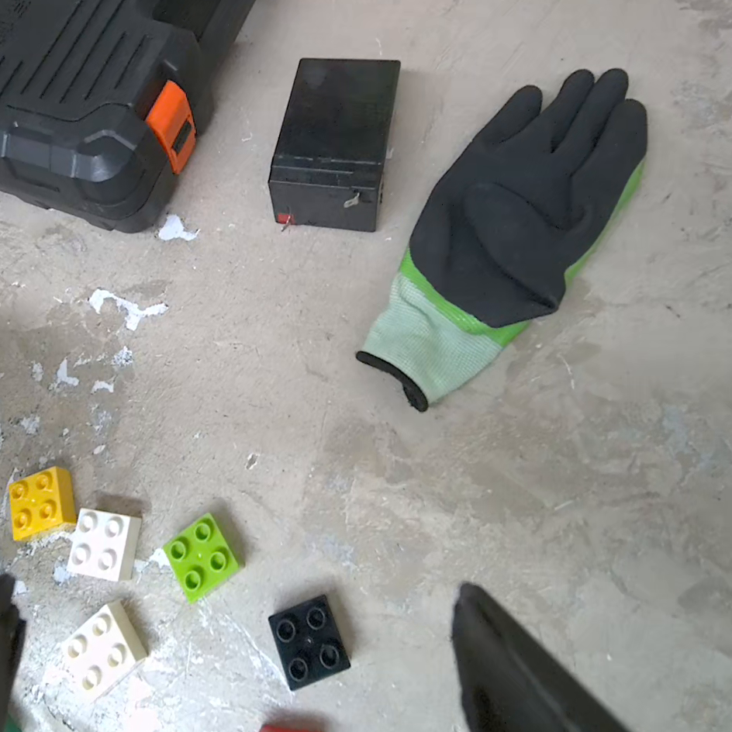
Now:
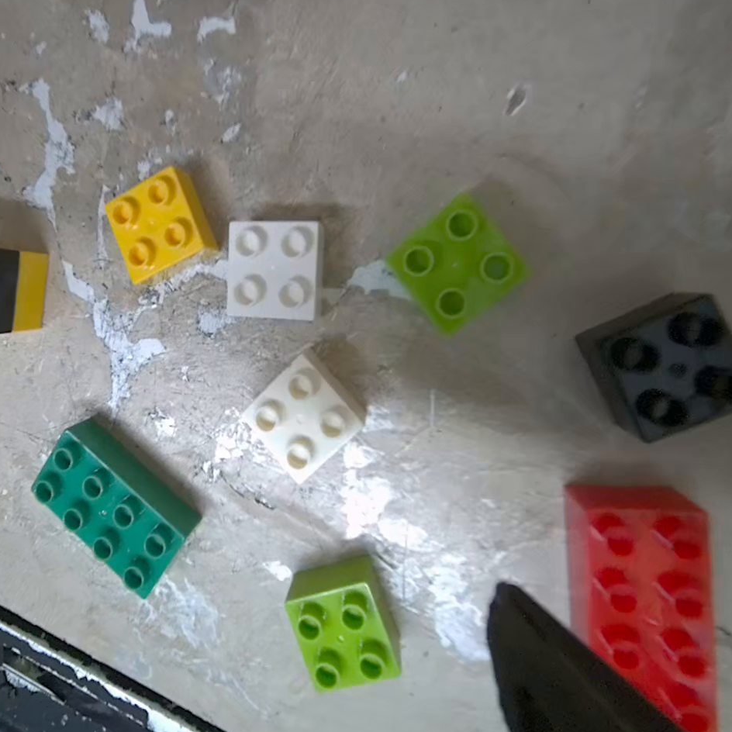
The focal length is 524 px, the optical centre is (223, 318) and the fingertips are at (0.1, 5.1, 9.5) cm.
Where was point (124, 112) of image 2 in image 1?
[40, 424]
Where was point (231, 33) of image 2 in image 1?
[110, 392]
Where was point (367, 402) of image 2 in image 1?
[150, 647]
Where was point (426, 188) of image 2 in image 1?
[201, 504]
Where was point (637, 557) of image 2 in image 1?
out of view
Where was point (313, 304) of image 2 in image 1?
[118, 569]
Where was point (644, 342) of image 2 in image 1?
[292, 621]
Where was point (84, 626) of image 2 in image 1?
out of view
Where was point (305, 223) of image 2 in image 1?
[121, 516]
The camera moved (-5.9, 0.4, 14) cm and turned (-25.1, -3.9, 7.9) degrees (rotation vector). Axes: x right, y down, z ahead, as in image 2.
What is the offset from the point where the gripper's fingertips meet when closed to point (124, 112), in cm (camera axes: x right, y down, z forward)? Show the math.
Same point in image 1: (40, 424)
Lens distortion: small, but non-square pixels can throw off triangulation
Estimated depth ≈ 21.9 cm
Right of the camera ≈ -4.2 cm
Down from the camera ≈ -8.0 cm
Offset = (right, down, depth) − fingertips = (-4.2, -8.0, 21.9) − (0.1, 5.1, 9.5) = (-4.3, -13.1, 12.4) cm
Would closing now pinch that exact spot? no
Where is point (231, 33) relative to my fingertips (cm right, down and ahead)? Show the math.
Same point in image 1: (110, 392)
Lens distortion: small, but non-square pixels can throw off triangulation
Estimated depth ≈ 20.4 cm
Right of the camera ≈ 0.3 cm
Down from the camera ≈ -10.3 cm
Offset = (right, down, depth) − fingertips = (0.3, -10.3, 20.4) − (0.1, 5.1, 9.5) = (0.2, -15.4, 10.9) cm
Would closing now pinch that exact spot? no
